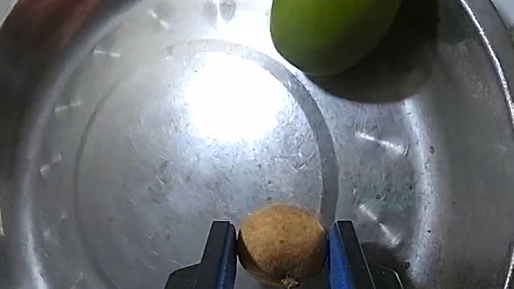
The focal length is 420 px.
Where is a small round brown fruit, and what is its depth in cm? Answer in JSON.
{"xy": [280, 243], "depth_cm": 11.5}
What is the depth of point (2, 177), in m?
0.17
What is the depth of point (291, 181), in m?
0.15
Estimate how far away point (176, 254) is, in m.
0.15
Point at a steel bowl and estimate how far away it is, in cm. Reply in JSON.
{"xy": [135, 107], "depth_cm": 17.1}
